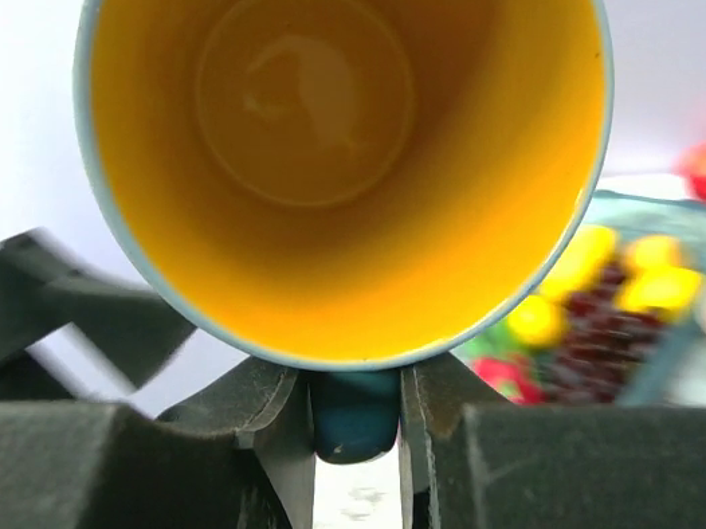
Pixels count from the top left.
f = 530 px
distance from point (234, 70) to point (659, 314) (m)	0.502
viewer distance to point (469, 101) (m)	0.129
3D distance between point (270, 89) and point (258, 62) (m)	0.009
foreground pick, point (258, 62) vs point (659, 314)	point (258, 62)
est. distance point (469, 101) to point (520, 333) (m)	0.550
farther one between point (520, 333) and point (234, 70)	point (520, 333)
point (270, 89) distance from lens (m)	0.159
